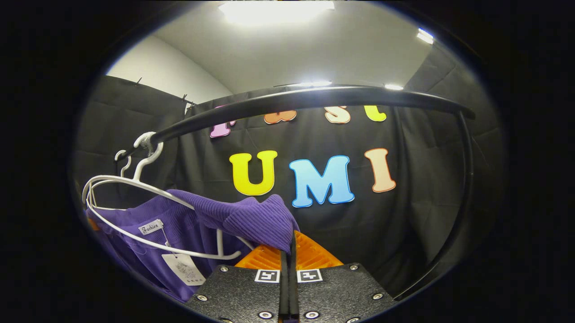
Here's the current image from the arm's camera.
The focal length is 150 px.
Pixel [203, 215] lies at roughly 4.8 inches from the camera.
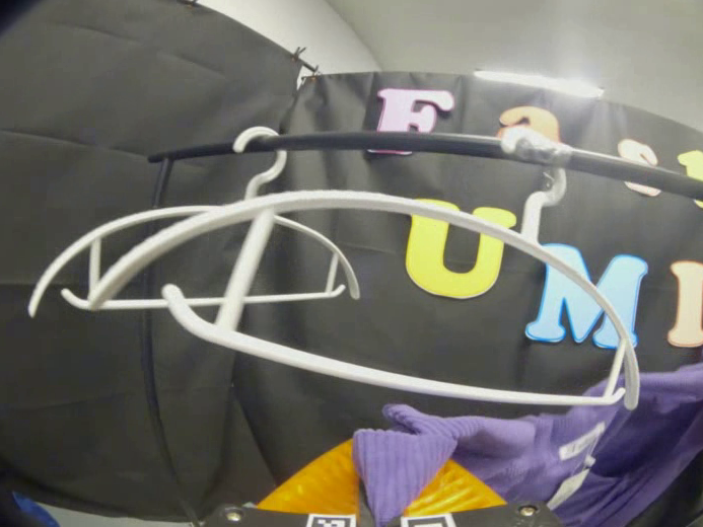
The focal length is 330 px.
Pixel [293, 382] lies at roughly 38.9 inches from the camera.
